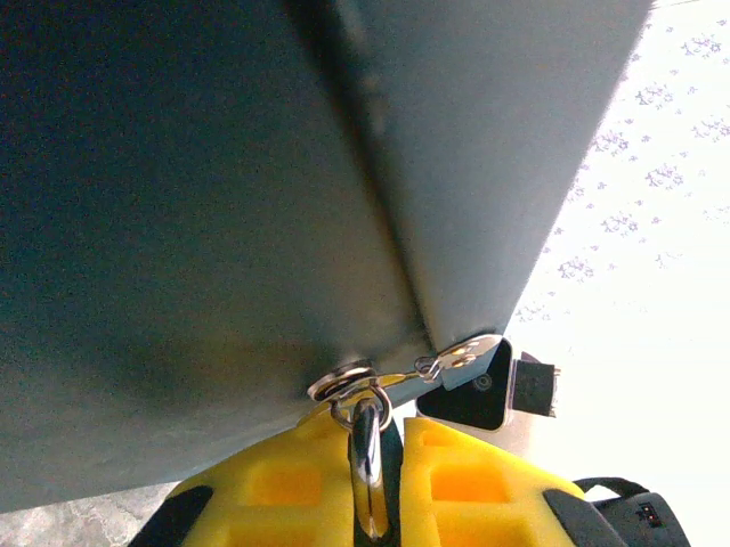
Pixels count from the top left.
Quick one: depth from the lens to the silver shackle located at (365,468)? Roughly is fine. 7 cm
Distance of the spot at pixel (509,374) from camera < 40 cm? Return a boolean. true
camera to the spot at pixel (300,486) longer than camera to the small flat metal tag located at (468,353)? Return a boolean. false
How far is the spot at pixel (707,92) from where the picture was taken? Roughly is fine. 59 cm
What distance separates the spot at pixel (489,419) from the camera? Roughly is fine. 19 cm
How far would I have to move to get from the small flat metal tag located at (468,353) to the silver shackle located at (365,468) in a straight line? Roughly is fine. 6 cm
